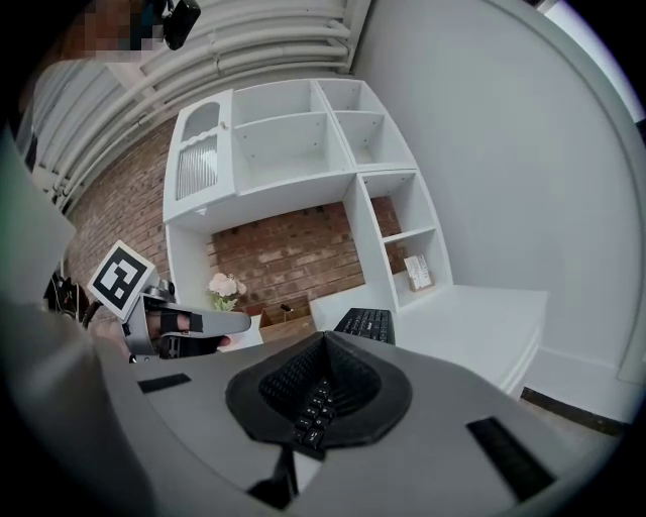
the surface at 402,280 or the surface at 423,215 in front - The surface at 423,215
the surface at 294,214 z distance from camera - 0.783 metres
true distance the surface at 337,189 to the surface at 294,214 - 0.284 metres
